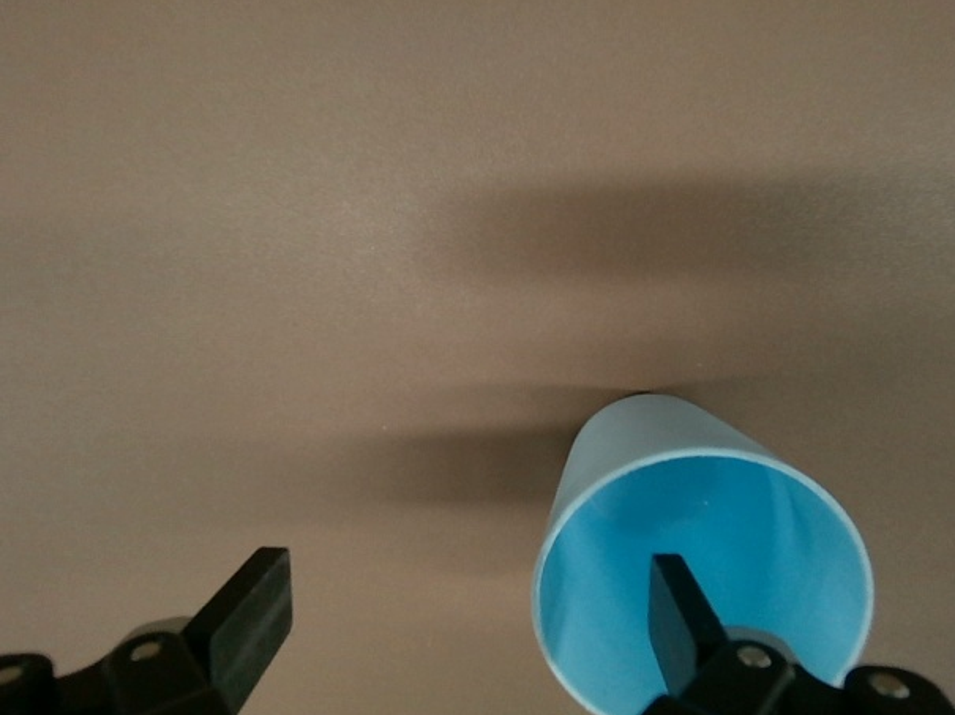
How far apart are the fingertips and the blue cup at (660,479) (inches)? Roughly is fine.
Around 3 inches
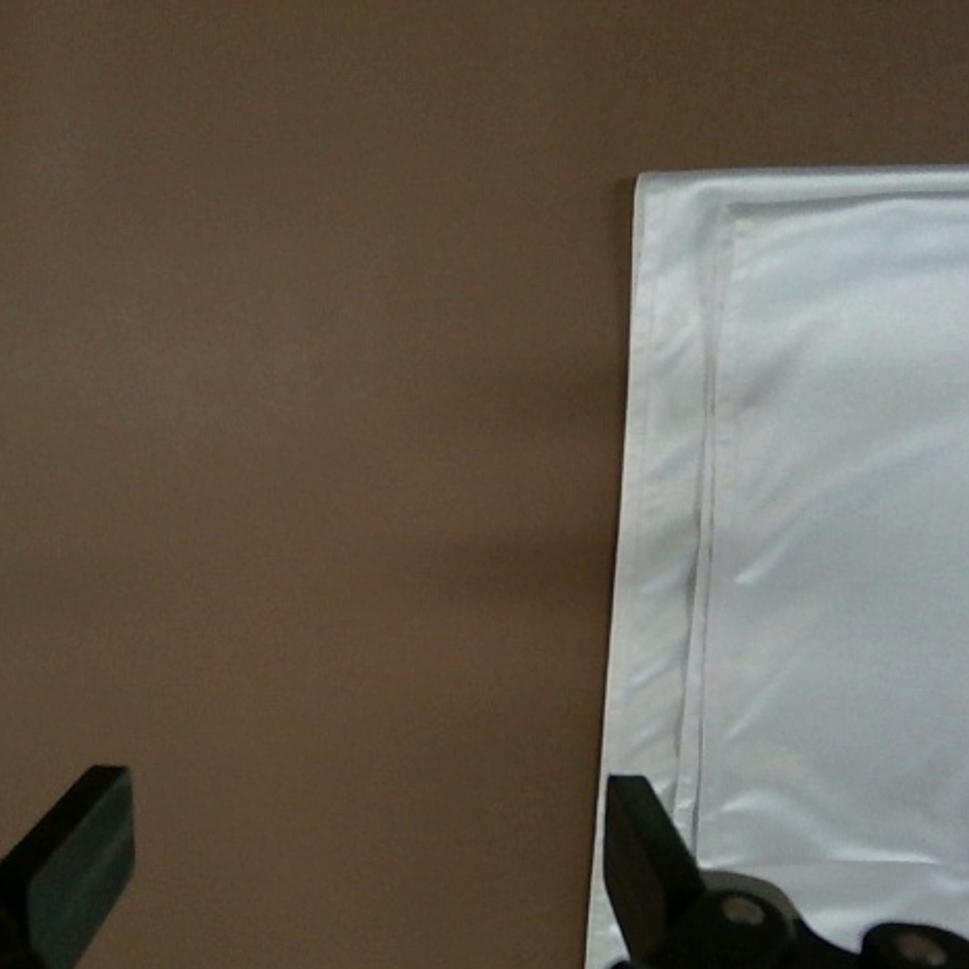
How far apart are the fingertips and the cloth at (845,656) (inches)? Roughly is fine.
Around 14 inches
